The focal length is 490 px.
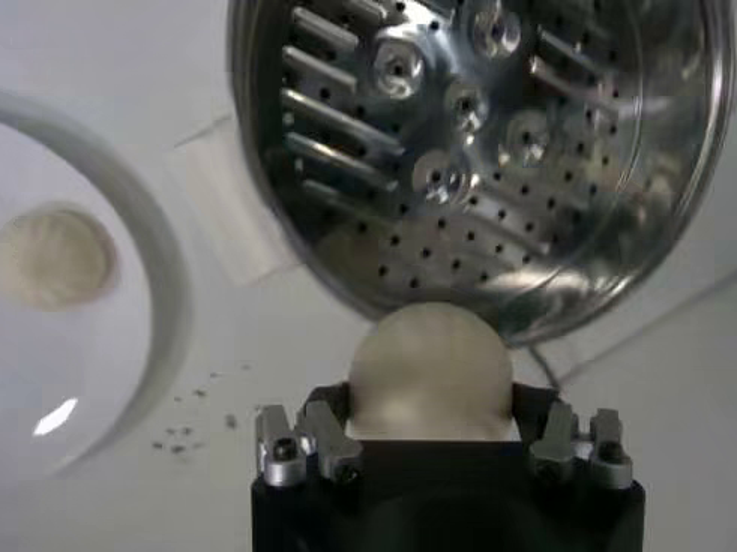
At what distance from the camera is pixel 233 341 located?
0.484 meters

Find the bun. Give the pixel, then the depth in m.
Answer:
(428, 369), 0.223 m

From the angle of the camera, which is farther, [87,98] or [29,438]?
[29,438]

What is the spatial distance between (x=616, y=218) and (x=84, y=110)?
1.398 ft

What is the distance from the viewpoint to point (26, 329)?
1.463ft

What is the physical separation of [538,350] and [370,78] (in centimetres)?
37.7

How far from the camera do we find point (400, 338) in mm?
229

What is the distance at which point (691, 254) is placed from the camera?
56.4 centimetres

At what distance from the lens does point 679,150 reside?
0.306 m

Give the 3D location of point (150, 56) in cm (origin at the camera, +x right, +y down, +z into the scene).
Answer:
(-17.8, -18.1, 41.9)

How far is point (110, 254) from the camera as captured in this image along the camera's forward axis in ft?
1.410

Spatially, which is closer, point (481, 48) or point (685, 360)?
point (481, 48)

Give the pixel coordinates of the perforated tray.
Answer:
(470,137)

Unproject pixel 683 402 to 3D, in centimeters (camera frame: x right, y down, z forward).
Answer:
(41.6, 16.8, 61.2)

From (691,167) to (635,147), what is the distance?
0.160ft

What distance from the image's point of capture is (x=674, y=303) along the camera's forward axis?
575mm

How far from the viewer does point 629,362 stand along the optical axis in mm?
580

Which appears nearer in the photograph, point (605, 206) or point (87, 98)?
point (605, 206)

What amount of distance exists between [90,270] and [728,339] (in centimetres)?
73.2
